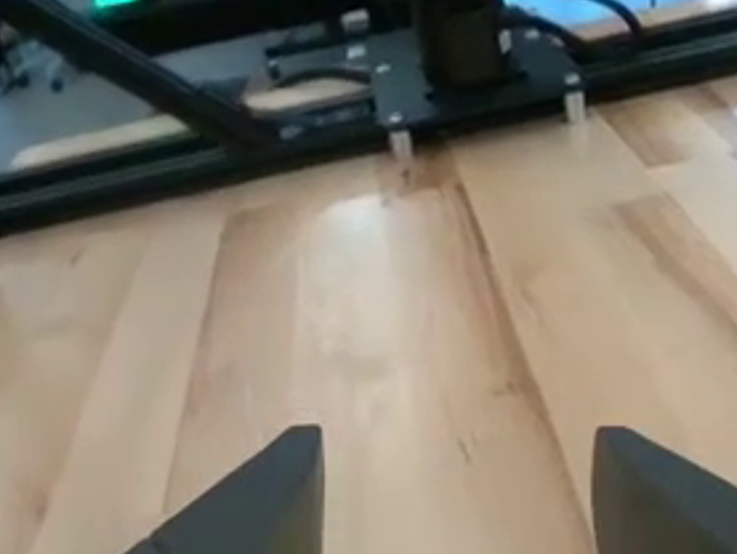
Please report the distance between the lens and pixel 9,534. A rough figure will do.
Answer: 31 centimeters.
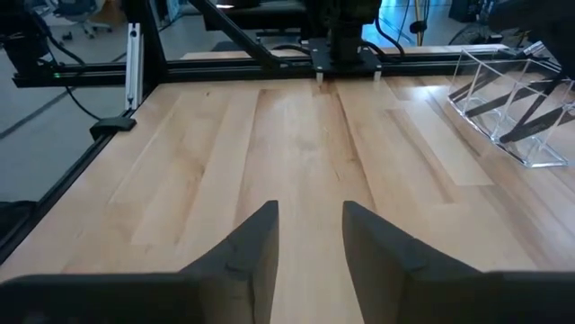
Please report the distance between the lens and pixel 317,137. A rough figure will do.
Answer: 39 centimeters.
